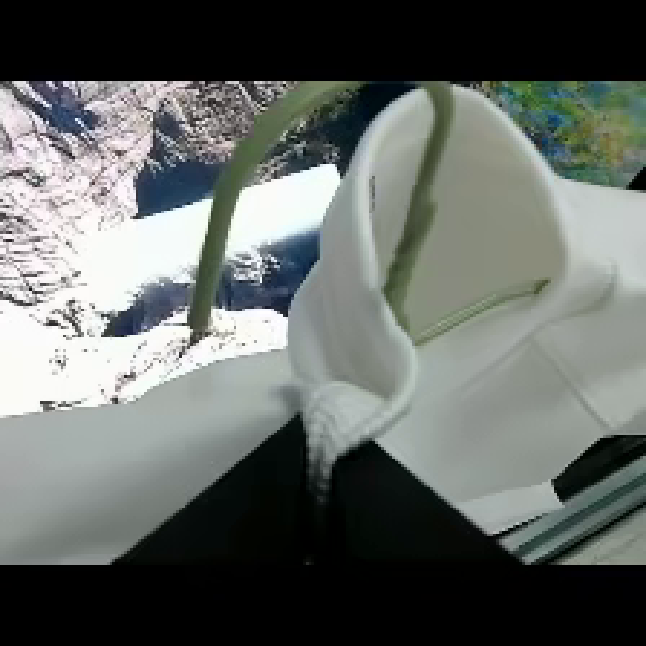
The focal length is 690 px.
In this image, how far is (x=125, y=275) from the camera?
534mm

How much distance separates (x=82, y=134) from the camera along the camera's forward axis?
55.8 centimetres

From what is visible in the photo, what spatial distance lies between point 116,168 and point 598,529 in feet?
1.676

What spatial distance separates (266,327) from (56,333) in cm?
15.7

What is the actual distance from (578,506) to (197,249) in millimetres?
392

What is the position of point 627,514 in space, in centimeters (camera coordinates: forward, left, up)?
(61.3, -28.8, -16.0)

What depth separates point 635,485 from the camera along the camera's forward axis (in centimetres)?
61.8

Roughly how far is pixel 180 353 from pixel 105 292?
0.074m

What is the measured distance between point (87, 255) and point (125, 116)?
0.128 metres

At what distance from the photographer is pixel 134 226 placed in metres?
0.550

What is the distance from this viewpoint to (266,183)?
595mm

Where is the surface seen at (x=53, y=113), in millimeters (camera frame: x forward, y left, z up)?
(555, 199, 177)

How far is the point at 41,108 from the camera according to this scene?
21.78 inches

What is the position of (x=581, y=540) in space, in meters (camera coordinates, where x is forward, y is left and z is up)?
(0.597, -0.241, -0.178)

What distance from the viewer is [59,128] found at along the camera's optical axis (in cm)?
55.4

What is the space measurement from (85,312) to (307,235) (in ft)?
0.631

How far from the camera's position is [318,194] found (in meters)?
0.603

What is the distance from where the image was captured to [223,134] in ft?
1.964
